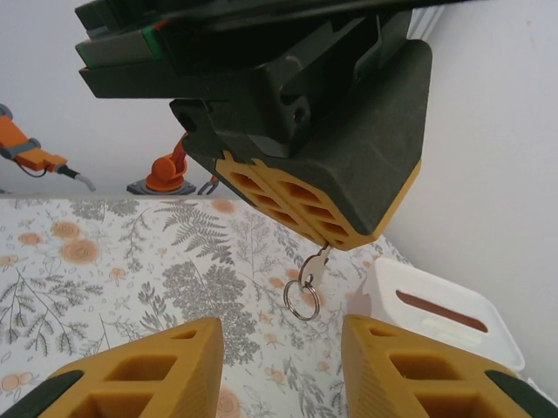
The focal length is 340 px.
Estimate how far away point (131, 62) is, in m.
0.078
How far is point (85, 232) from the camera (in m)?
0.433
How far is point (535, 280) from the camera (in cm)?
53.6
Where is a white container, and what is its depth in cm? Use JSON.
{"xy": [464, 321], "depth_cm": 43.8}
